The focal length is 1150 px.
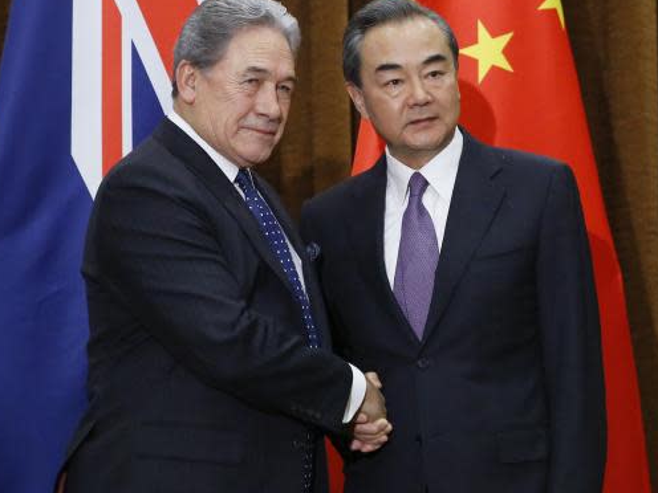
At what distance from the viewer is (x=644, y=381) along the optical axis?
9.37 ft

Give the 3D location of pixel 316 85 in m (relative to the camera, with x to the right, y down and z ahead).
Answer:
(-0.03, -0.40, 2.84)

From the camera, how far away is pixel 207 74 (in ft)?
5.64

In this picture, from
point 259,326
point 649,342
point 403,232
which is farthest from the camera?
point 649,342

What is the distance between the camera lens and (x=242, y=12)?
1.72 metres

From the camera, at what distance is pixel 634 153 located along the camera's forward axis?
2.85m

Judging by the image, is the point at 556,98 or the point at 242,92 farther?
the point at 556,98

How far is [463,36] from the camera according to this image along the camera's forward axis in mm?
2476

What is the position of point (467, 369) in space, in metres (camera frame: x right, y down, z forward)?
(0.20, 0.18, 1.70)

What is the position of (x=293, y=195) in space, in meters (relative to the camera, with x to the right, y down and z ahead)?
(-0.09, -0.13, 2.90)

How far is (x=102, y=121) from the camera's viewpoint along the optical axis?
7.37 ft

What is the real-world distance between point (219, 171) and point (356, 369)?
347mm

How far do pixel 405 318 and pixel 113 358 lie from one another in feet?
1.43

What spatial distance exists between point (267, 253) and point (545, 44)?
1095mm

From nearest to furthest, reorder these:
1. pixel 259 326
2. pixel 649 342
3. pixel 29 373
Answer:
pixel 259 326, pixel 29 373, pixel 649 342

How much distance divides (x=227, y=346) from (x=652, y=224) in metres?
1.65

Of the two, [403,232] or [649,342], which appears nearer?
[403,232]

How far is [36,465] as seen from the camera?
2153 millimetres

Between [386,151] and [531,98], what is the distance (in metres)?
0.61

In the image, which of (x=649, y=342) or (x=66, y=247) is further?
(x=649, y=342)

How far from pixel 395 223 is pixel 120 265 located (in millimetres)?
497

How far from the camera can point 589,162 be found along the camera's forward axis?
2450 millimetres

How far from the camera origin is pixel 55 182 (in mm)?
2219
